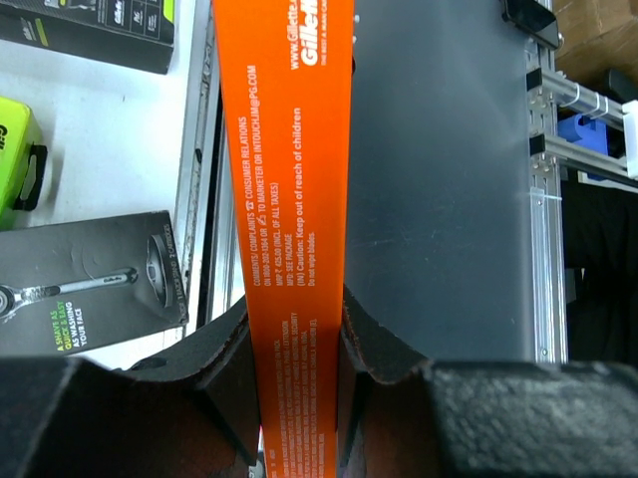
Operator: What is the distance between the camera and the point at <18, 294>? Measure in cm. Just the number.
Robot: 27.1
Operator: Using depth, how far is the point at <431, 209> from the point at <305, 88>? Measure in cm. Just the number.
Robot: 49.1
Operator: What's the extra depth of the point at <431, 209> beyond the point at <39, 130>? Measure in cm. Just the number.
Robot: 21.7
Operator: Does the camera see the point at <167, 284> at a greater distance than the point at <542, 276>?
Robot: nope
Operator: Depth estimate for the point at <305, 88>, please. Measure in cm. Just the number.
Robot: 7.3
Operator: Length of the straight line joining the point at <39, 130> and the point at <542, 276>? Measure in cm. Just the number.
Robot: 69.4
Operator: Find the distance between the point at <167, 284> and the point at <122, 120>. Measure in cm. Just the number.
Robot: 16.6
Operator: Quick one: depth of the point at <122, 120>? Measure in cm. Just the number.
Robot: 36.2
